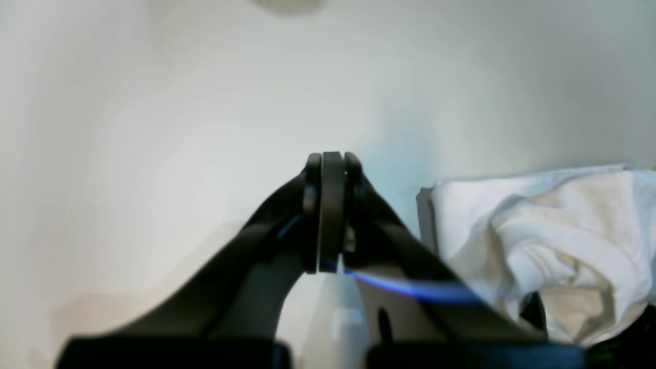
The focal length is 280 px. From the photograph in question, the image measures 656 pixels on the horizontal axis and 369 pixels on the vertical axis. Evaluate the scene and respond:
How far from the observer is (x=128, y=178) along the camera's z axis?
0.642ft

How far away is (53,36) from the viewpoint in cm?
20.8

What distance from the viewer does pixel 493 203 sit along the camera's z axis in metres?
0.229

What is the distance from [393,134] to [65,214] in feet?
0.805

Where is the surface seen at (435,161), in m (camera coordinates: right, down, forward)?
(0.087, -0.022, 0.237)

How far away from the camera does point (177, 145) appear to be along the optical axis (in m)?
0.206

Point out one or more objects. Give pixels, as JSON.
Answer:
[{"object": "t-shirt", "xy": [553, 225]}]

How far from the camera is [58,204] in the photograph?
18.4 cm

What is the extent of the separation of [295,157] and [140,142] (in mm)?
113

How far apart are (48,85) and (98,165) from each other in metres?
0.074

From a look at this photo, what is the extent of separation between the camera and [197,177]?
0.669 ft

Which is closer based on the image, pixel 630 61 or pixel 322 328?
pixel 322 328

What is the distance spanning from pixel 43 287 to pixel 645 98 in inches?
21.96

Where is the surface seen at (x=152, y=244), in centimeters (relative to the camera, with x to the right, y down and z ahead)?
(-12.3, 3.9, 18.9)

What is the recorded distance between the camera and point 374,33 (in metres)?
0.257

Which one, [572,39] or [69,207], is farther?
[572,39]

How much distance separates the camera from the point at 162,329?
0.160 ft
